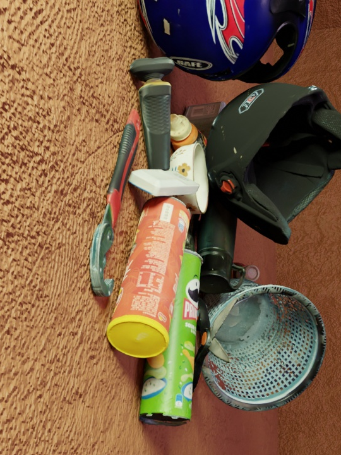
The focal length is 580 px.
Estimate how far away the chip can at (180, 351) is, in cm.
80.6
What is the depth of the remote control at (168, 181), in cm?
79.9
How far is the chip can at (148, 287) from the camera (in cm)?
73.0
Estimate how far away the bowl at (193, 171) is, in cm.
93.2
